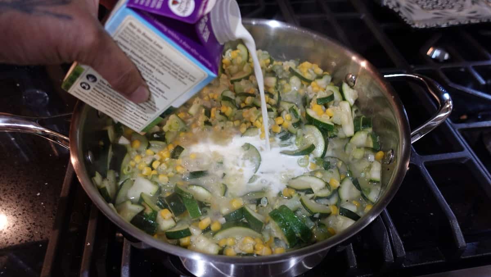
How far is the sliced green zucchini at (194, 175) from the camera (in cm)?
35.9
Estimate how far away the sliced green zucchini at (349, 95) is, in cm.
41.3
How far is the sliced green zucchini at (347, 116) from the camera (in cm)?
40.0
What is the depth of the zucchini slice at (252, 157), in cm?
37.4
